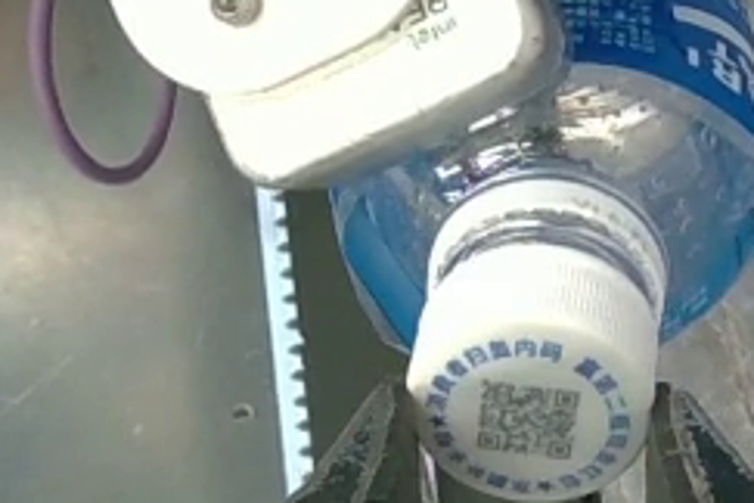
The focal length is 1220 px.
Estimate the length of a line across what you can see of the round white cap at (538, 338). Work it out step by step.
Real span ≈ 3.9 cm
Edge pixels: (512, 498), (564, 185)
Span in pixels = sqrt((564 - 512)^2 + (498 - 185)^2) = 317 px
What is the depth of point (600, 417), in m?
0.14
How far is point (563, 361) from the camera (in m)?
0.14
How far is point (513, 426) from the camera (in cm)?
13.9
